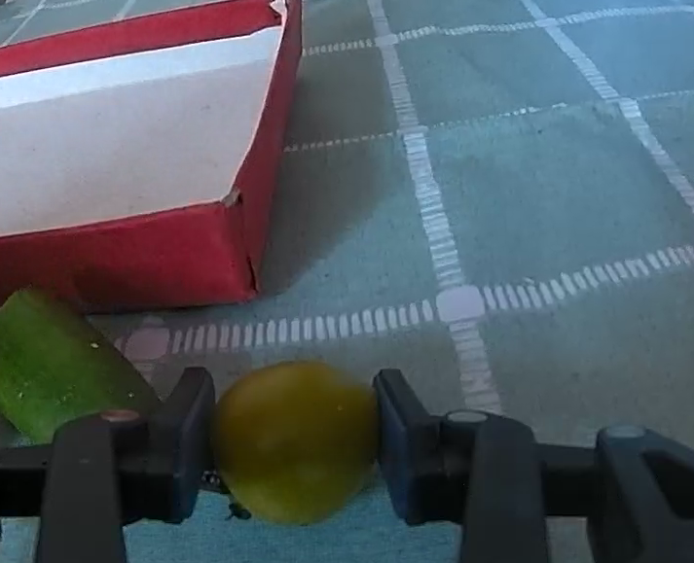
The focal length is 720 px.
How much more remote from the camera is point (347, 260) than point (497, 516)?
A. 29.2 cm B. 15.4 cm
B.
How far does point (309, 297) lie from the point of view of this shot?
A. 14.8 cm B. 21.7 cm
B.
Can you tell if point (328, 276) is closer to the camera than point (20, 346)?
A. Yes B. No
B.
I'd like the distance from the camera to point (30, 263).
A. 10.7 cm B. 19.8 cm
B.
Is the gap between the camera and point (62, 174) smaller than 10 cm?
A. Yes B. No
B.
